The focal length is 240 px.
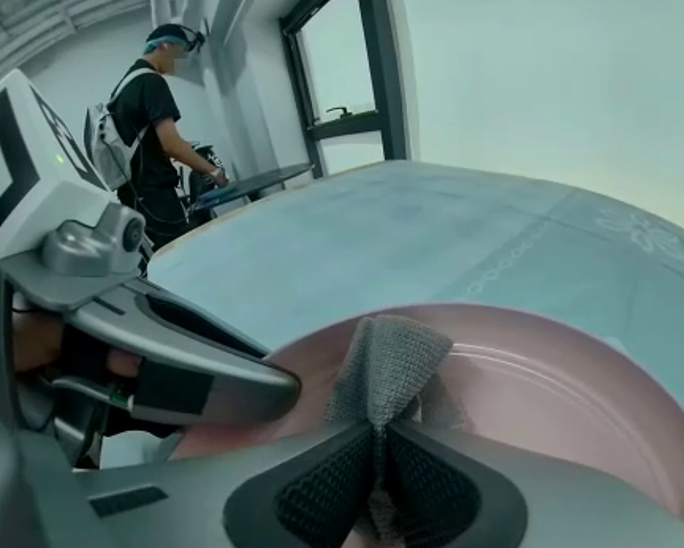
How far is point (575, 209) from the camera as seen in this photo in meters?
0.27

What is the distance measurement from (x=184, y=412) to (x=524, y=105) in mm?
989

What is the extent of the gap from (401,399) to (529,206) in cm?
36.4

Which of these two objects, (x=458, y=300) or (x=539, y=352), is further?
(x=458, y=300)

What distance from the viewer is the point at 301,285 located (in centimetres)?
25.0

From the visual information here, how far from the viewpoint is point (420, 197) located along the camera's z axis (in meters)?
0.40

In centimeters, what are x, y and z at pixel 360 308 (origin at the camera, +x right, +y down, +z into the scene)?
(1.5, 2.9, 20.1)

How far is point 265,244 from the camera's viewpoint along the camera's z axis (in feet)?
1.22

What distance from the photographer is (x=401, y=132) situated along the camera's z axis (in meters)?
1.06

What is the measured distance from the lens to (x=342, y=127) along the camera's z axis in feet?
4.72

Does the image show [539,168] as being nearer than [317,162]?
Yes

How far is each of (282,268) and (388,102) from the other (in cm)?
107.6

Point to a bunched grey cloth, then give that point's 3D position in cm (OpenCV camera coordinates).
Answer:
(385,358), at (2.0, 4.0, 10.6)

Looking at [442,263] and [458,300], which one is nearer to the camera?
[458,300]

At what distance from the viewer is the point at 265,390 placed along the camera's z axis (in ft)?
0.36

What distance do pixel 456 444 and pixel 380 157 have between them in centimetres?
141.5

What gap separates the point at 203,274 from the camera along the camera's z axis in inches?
13.49

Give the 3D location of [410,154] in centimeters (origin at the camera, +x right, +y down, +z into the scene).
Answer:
(32.4, -60.2, 111.1)

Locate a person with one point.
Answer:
(157, 124)
